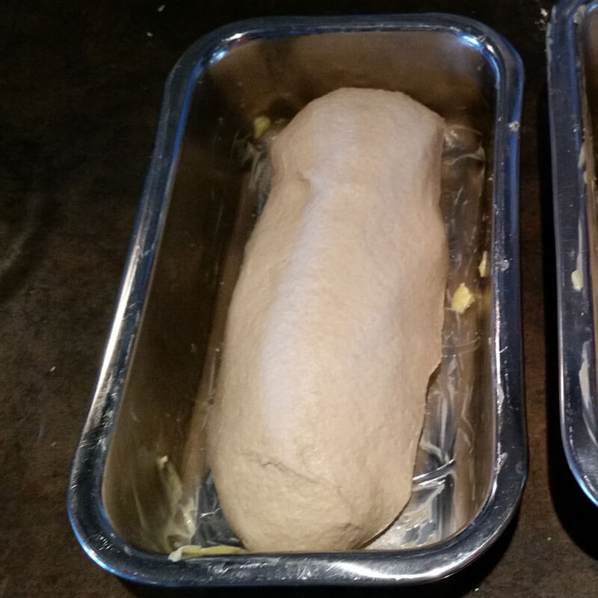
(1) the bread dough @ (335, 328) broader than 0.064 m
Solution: yes
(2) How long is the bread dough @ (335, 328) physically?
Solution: 19.1 cm
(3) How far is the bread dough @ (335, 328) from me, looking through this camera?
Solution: 39.8 cm
